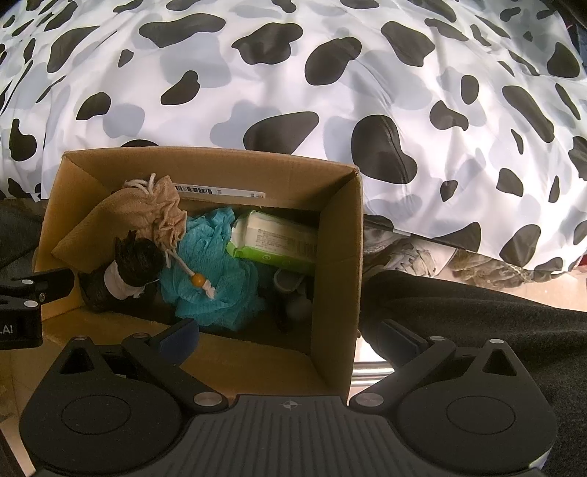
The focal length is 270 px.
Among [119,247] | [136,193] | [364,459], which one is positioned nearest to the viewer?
[364,459]

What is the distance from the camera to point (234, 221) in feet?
0.898

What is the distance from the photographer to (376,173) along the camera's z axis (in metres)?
0.242

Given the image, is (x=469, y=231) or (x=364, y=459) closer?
(x=364, y=459)

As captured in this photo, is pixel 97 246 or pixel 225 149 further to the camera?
pixel 97 246

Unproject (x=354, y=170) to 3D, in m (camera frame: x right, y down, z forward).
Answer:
(0.046, -0.060, 0.183)

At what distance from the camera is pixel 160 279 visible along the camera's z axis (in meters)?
0.239

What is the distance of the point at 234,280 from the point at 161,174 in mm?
113

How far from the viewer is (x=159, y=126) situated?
0.215 metres

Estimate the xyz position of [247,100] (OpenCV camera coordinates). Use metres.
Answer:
(-0.037, -0.137, 0.214)

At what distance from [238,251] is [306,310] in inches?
3.55

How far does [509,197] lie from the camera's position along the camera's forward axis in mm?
231

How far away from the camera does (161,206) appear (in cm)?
21.6

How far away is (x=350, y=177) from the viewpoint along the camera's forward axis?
0.190 m

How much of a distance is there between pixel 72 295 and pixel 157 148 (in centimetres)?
17.0

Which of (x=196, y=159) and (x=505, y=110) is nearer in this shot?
(x=196, y=159)

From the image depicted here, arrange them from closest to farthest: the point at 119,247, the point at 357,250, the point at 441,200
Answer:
the point at 357,250 < the point at 119,247 < the point at 441,200

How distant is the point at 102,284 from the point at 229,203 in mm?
147

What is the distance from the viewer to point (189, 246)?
23.2 cm

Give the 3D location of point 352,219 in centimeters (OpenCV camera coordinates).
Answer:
(4.3, -2.5, 18.4)

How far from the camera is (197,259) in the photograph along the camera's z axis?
9.08 inches

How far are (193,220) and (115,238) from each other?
0.080 metres

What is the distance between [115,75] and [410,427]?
1.114 feet
